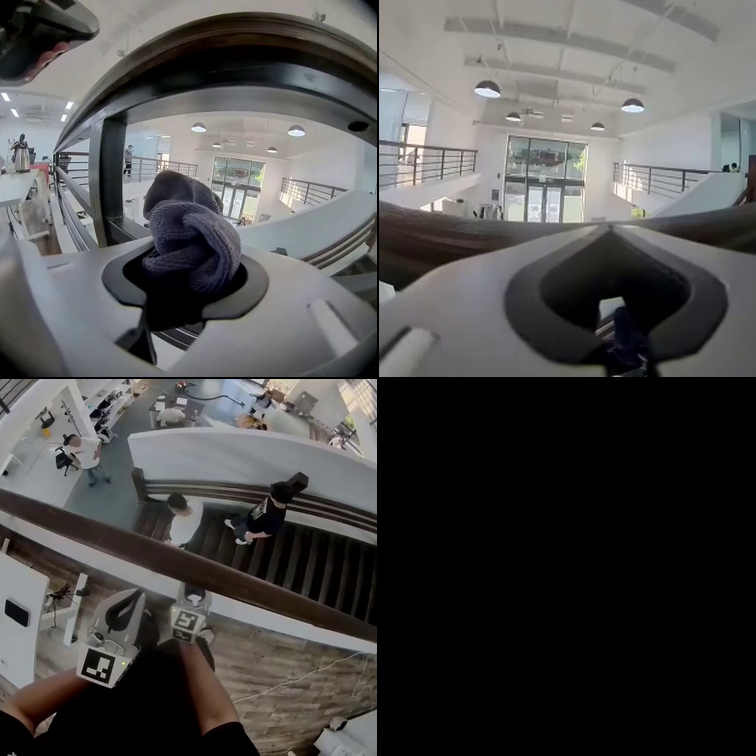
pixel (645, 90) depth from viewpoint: 372 cm
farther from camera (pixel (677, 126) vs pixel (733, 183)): Pixel (677, 126)
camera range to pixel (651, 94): 353 cm
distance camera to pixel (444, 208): 551 cm
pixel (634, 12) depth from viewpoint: 163 cm
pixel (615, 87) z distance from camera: 363 cm
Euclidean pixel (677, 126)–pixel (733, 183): 182 cm
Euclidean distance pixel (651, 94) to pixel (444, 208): 669 cm
